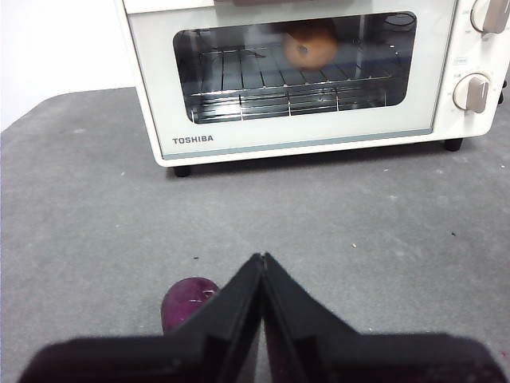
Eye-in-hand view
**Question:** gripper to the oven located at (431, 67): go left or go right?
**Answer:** right

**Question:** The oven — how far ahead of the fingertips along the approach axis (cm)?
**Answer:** 26.8

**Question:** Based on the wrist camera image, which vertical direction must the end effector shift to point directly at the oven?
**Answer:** up

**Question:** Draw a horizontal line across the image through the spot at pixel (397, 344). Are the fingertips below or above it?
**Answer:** above

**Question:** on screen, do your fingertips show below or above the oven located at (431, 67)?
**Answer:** below

